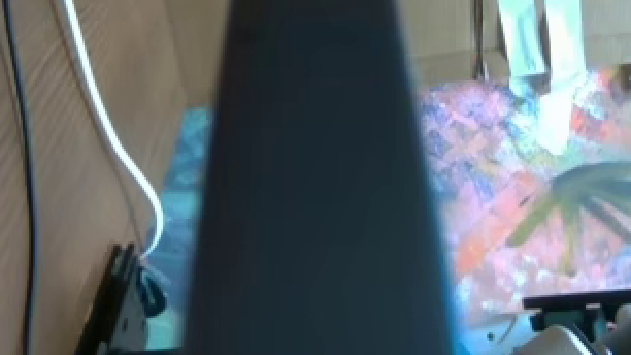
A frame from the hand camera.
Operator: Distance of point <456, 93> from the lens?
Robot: 102.7 centimetres
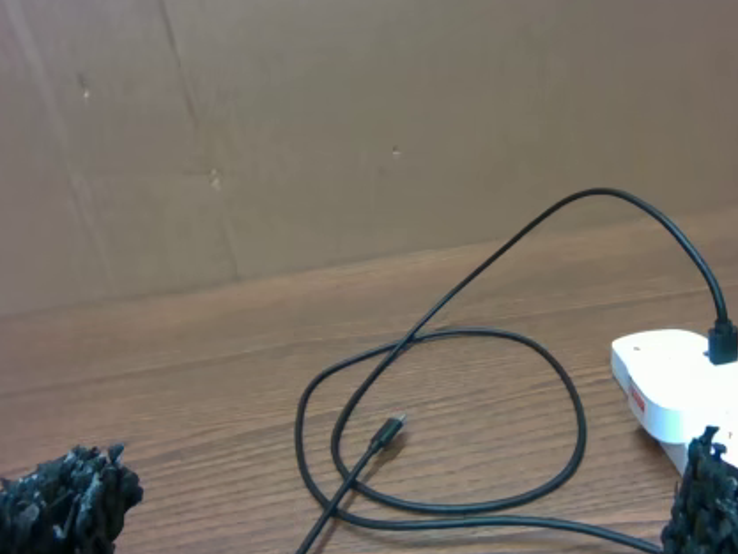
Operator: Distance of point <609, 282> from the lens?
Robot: 49.6 centimetres
